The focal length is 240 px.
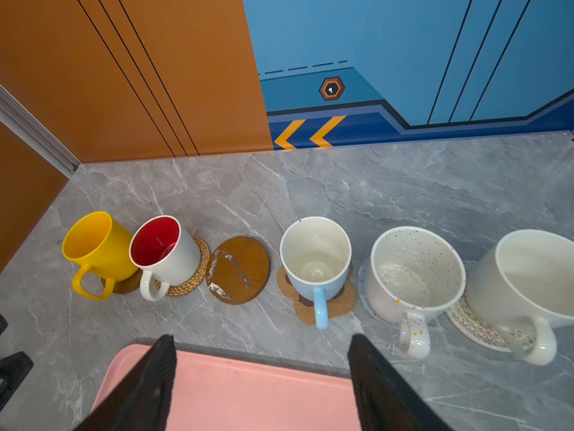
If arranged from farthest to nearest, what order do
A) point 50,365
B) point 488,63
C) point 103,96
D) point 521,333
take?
point 103,96
point 488,63
point 50,365
point 521,333

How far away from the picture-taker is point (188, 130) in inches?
22.02

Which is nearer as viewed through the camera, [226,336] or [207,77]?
[226,336]

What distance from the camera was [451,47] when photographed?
40.2cm

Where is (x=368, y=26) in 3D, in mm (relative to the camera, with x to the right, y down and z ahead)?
(125, -276, 383)

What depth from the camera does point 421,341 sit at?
0.800 ft

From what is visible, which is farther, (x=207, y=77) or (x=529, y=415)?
(x=207, y=77)

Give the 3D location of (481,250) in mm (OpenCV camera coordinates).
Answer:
(280, 46, 380)

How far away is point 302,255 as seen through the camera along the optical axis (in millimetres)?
339

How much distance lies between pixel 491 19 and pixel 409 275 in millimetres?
367

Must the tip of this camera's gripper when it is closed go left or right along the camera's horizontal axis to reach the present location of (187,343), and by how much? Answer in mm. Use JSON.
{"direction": "left", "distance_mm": 141}

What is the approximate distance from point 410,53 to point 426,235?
297 mm

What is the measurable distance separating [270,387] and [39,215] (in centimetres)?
74.5

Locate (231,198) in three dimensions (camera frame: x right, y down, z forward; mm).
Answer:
(-118, -33, 495)

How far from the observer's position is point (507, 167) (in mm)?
450

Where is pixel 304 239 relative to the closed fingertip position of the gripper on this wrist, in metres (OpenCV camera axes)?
(0.031, -0.019, 0.232)

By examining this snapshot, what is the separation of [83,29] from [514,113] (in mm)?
804

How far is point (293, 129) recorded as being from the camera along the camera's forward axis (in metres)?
0.538

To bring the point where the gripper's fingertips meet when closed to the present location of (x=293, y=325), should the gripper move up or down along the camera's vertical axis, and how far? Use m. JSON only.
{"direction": "down", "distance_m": 0.099}

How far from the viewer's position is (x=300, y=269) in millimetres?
343

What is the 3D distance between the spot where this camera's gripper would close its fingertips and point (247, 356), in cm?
28.2

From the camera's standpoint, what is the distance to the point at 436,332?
13.05 inches

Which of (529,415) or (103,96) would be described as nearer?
(529,415)

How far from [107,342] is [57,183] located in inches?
21.41

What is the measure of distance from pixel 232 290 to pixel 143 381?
0.321 meters

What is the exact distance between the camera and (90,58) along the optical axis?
0.435m

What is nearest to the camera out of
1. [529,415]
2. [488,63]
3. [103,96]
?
[529,415]
